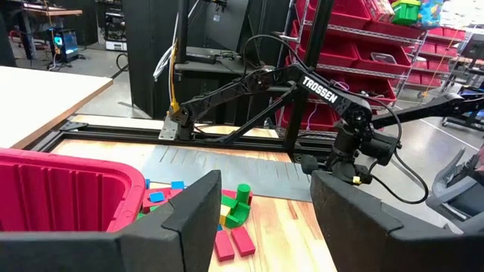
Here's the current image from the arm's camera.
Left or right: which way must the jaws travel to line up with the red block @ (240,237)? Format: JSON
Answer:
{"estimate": "left"}
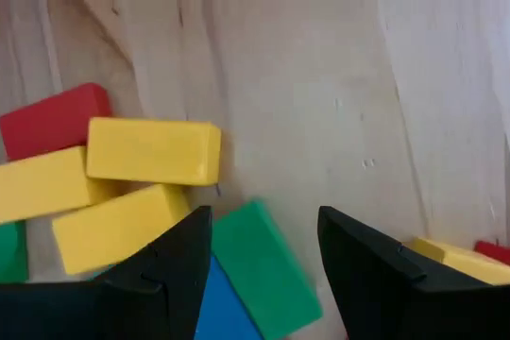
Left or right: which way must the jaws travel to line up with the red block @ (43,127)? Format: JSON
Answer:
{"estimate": "left"}
